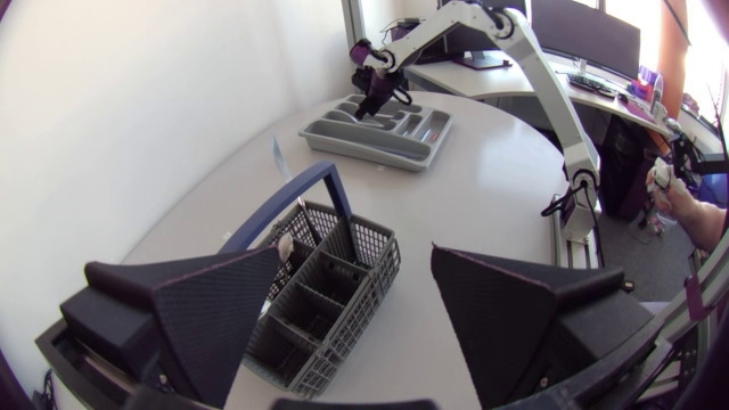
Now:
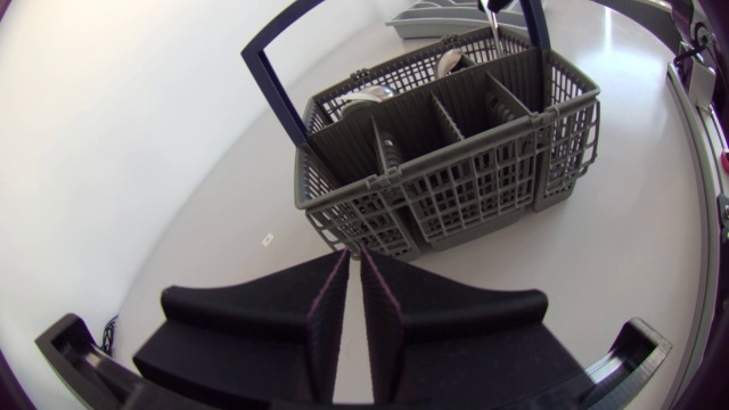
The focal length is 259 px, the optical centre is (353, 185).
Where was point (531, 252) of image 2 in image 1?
[382, 368]
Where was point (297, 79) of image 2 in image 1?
[213, 167]
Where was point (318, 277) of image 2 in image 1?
on the gripper
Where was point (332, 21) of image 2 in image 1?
[252, 110]
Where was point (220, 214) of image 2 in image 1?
hidden
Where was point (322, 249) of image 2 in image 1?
hidden
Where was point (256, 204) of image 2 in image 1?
hidden
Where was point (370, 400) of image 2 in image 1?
out of view
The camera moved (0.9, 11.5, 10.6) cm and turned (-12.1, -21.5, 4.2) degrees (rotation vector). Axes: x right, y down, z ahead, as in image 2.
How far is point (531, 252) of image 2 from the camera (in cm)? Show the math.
Match in image 1: (382, 368)
Lens distortion: too large to triangulate
Estimated depth ≈ 17.5 cm
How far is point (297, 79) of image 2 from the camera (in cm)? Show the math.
Match in image 1: (213, 167)
Lens distortion: too large to triangulate
Estimated depth ≈ 70.9 cm
